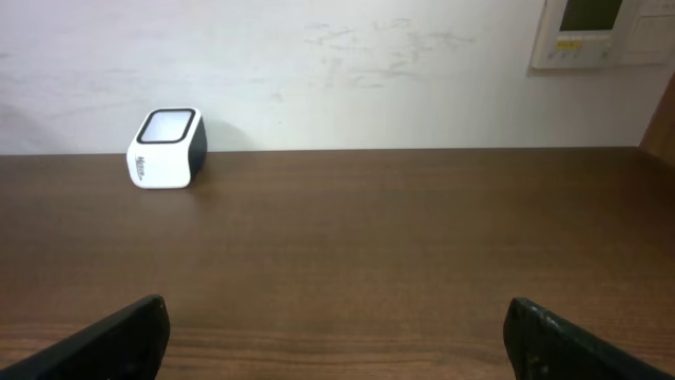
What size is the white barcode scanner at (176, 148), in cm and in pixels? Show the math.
Real size ≈ 11.5 cm
Edge pixels: (129, 148), (206, 148)
Size in pixels = 206 - 129 = 77 px
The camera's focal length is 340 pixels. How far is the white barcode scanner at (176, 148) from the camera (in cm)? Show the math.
Distance = focal length × real size / size in pixels = 340 × 11.5 / 77 = 50.8 cm
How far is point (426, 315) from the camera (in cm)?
30.2
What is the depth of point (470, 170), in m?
0.552
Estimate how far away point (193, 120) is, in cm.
53.6
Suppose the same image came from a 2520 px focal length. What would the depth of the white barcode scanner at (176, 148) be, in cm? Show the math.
Distance = focal length × real size / size in pixels = 2520 × 11.5 / 77 = 376.4 cm
